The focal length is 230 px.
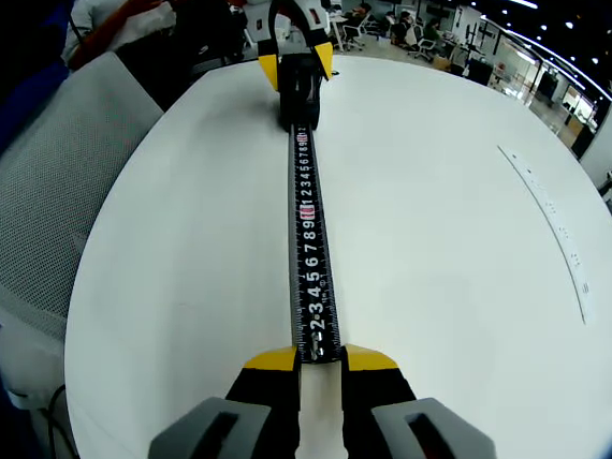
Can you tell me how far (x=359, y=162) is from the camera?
21.6 centimetres

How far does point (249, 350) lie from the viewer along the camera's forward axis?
12.5 centimetres

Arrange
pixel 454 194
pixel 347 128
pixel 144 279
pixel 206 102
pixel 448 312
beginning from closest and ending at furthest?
pixel 448 312
pixel 144 279
pixel 454 194
pixel 347 128
pixel 206 102

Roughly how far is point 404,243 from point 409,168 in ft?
0.305

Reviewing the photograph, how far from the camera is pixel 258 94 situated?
32.8 cm

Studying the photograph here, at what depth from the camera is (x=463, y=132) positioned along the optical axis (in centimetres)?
26.7

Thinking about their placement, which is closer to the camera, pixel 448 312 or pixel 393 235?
pixel 448 312

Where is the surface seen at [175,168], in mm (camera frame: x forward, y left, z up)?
(227, 151, 71)

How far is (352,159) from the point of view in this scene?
0.718 ft

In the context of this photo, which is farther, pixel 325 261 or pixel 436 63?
pixel 436 63

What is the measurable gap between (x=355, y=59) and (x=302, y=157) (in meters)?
0.497

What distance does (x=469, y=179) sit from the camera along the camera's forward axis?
20.6cm

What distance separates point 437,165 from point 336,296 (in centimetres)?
18.5

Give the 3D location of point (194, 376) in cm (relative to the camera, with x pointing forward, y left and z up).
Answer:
(11.3, 7.4, -9.5)

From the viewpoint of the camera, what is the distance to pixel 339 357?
107 mm

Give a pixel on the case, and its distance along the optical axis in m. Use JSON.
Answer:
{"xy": [296, 84], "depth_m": 0.205}

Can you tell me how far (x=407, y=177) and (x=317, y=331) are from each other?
16.9 cm

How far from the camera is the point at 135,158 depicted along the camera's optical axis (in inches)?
10.08

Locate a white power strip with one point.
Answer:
(559, 233)
